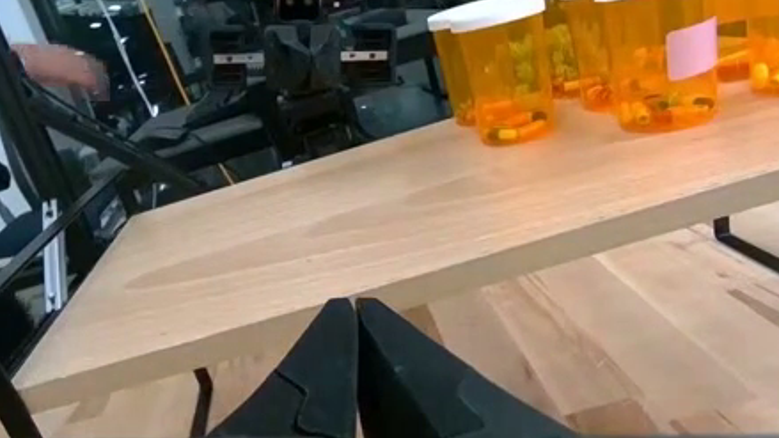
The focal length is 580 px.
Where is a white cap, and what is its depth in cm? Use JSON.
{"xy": [510, 9], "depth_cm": 27.4}
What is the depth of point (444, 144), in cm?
33.1
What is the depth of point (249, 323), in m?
0.215
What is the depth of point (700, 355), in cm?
32.6
